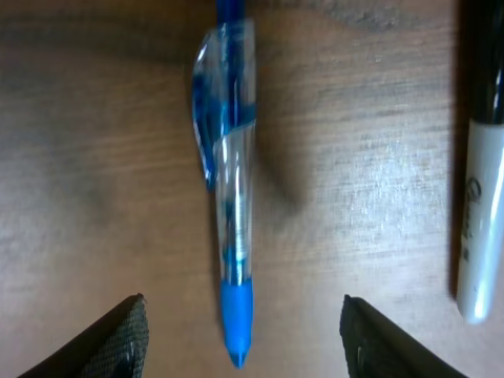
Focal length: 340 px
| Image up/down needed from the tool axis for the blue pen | up |
